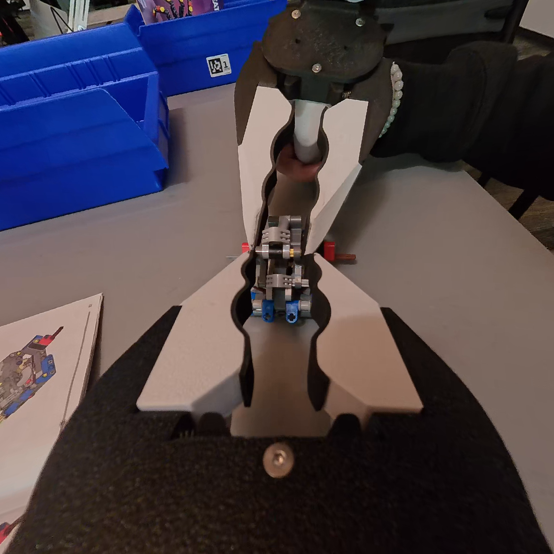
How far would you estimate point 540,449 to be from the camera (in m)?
0.127

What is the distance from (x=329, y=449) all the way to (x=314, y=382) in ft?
0.083

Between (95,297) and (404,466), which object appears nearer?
(404,466)

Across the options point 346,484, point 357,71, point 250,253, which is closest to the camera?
point 346,484

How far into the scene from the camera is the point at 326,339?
0.081m

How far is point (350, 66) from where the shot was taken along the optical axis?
0.514ft

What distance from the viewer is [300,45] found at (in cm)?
16.1

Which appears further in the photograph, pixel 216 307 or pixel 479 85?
pixel 479 85

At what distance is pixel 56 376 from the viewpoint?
0.173m

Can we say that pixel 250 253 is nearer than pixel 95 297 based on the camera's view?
Yes

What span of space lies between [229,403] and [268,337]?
0.364ft

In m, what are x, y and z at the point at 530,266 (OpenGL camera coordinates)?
(0.186, 0.008, -0.187)

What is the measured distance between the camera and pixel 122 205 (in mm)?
288

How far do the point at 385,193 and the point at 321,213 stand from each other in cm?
13.6

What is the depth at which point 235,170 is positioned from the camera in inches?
11.81

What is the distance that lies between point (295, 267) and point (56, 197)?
271 mm

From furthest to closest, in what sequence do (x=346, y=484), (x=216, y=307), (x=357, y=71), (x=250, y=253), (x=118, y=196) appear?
1. (x=118, y=196)
2. (x=357, y=71)
3. (x=250, y=253)
4. (x=216, y=307)
5. (x=346, y=484)

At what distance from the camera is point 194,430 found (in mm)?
65

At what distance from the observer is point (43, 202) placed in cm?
27.1

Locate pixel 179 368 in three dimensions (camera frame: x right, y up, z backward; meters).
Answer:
(-0.027, -0.026, -0.072)

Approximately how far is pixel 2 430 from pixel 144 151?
0.769 feet

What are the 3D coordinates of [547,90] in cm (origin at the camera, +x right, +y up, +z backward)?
(22.9, 15.7, -21.9)

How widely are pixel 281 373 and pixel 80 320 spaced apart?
0.537ft
